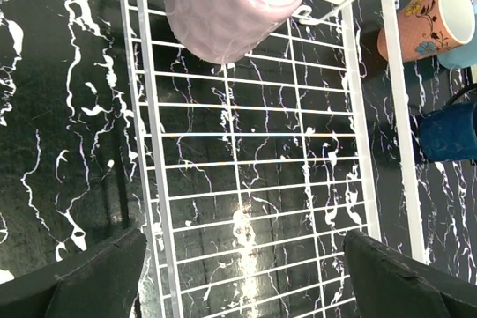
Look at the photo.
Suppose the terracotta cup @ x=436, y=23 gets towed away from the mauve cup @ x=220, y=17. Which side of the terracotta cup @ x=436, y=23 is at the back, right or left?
Left
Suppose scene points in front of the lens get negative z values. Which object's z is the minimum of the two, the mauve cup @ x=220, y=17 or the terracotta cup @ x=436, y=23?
The terracotta cup
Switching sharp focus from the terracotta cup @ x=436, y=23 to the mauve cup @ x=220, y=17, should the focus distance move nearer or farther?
Nearer
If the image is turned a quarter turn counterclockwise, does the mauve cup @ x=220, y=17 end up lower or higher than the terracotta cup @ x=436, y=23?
Lower
